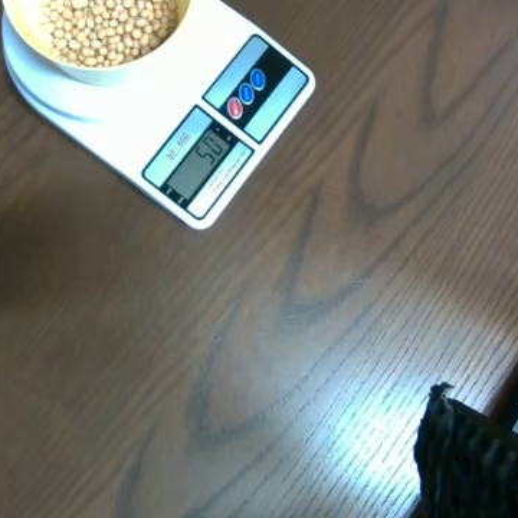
Robot self-check: advance 15 inches in gripper direction; still short of the scale located at x=157, y=117? True or false? false
So if I just push forward from here, do I pass within 0.8 inches of the scale located at x=157, y=117? True or false? false
